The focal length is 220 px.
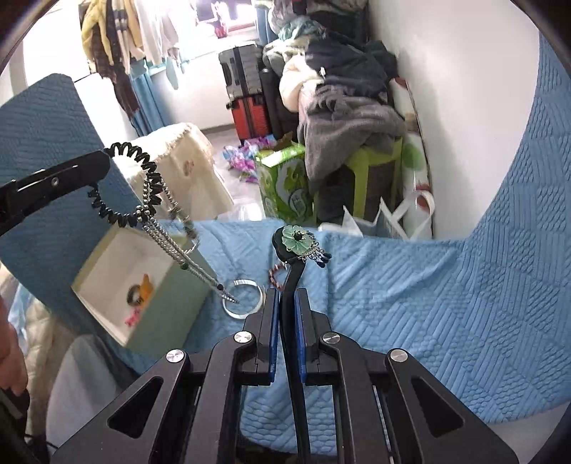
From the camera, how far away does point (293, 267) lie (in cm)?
13.3

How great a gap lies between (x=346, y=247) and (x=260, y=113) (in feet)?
4.465

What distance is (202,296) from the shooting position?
32.9 centimetres

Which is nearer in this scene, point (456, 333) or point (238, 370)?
point (238, 370)

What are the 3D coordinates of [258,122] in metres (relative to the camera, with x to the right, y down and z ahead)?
(-0.180, -0.831, 1.413)

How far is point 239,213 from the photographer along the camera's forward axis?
113.1 centimetres

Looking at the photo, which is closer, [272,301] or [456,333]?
[272,301]

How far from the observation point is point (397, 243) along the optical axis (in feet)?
1.197

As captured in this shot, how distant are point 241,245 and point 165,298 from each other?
0.191 meters

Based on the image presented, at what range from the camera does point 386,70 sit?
2.149 ft

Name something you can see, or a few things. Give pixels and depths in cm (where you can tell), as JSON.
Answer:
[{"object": "blue quilt", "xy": [410, 303], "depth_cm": 28.8}, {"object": "black coil hair tie", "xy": [132, 186]}, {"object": "flower hairpin", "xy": [296, 243], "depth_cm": 14.1}, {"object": "silver chain", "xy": [178, 250]}]

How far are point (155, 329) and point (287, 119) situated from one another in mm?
1383

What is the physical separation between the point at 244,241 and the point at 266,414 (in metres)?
0.303

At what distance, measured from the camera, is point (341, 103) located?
0.527 meters

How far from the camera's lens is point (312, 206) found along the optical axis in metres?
0.995

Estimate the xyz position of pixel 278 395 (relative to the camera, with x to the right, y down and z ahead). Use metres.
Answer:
(-0.007, 0.201, 0.228)

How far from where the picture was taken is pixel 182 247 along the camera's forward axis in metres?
0.276

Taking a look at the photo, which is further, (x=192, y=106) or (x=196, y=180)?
(x=192, y=106)
